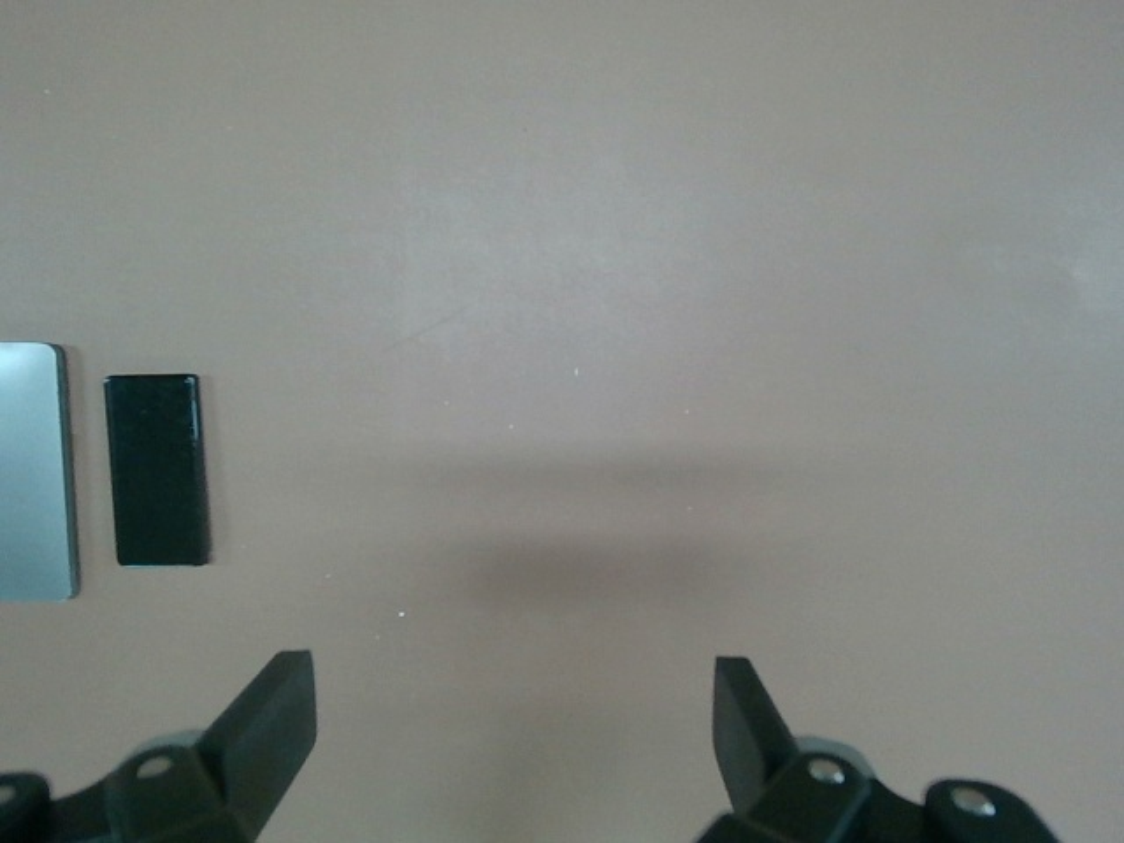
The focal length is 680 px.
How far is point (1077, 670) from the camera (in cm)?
58.5
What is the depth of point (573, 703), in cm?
58.1
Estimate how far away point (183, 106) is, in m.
0.521
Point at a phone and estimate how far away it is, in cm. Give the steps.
Position in the image: (158, 466)
Endpoints: (151, 375), (164, 564)
Size in pixels = √((164 − 151)² + (564 − 375)²) = 189 px
True size ≈ 15.5 cm
Depth = focal length × true size ÷ size in pixels = 680 × 15.5 ÷ 189 = 55.8 cm
